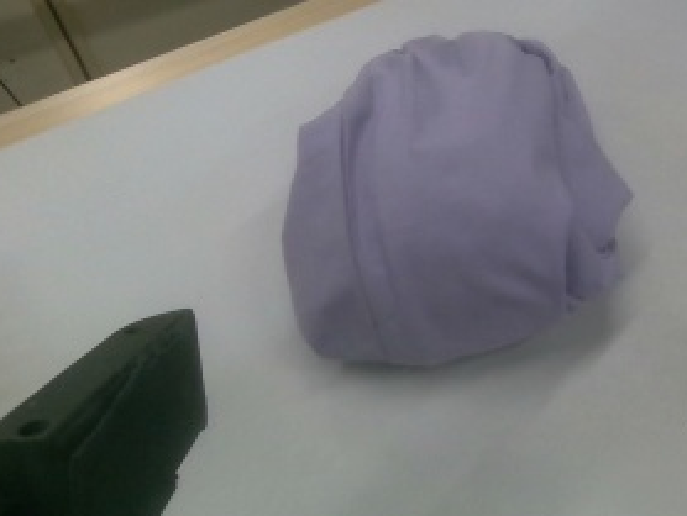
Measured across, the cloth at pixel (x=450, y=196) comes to 13 centimeters.
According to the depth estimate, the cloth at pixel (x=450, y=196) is 18 centimeters from the camera.
